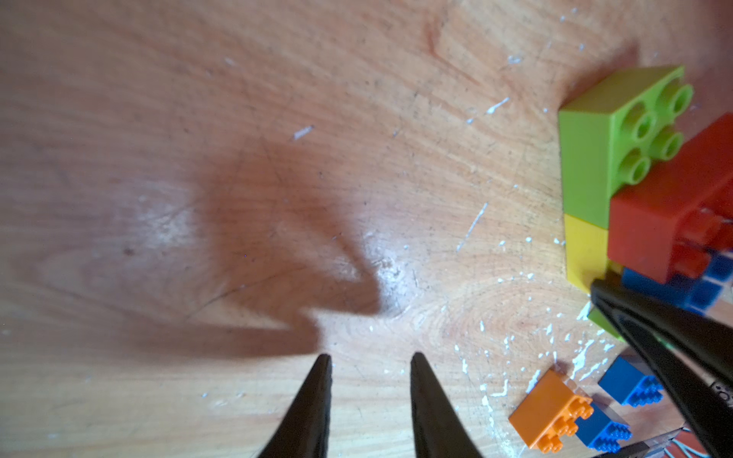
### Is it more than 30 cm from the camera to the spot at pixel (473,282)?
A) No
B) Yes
A

